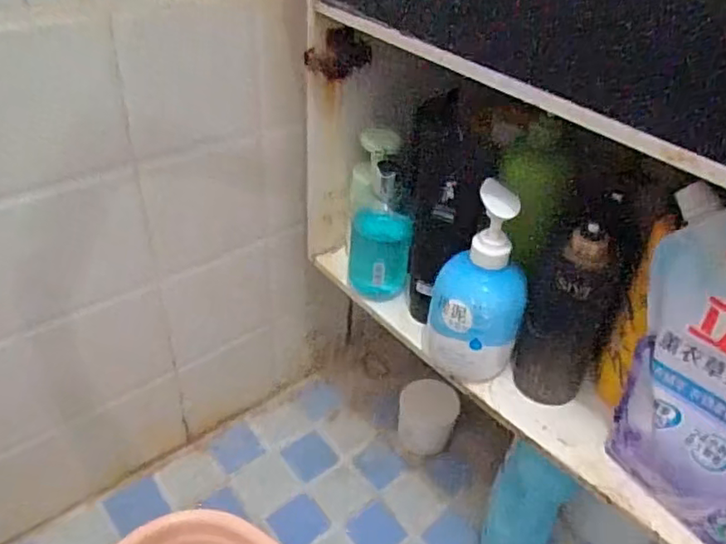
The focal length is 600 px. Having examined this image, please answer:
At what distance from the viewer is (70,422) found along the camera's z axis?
749mm

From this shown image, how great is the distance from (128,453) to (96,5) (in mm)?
569

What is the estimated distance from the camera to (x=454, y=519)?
2.753ft

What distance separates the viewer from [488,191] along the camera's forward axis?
0.523 metres

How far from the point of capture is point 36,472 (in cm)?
75.0

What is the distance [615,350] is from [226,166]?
46.3cm

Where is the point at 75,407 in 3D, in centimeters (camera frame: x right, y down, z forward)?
(-34.6, 16.4, 74.4)

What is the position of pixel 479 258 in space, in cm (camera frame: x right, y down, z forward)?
(10.6, -1.2, 54.2)

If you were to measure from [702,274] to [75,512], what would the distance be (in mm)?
792

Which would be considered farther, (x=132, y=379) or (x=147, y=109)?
(x=132, y=379)

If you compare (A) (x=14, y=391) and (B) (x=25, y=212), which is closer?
(B) (x=25, y=212)

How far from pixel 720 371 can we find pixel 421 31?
349mm

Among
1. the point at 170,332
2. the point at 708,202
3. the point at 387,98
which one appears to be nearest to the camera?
the point at 708,202

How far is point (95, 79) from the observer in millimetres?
561

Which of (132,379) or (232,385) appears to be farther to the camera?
(232,385)

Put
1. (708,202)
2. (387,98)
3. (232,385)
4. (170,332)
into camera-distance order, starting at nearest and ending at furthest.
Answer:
1. (708,202)
2. (387,98)
3. (170,332)
4. (232,385)

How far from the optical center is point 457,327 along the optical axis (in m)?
0.557

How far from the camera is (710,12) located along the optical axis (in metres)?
0.339

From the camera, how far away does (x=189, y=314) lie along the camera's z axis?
0.775 metres

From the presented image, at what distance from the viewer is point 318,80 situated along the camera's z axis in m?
0.623

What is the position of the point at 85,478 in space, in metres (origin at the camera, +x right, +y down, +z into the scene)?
(-0.359, 0.268, 0.797)

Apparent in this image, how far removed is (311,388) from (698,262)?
26.47 inches

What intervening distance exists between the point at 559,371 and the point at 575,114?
272 mm
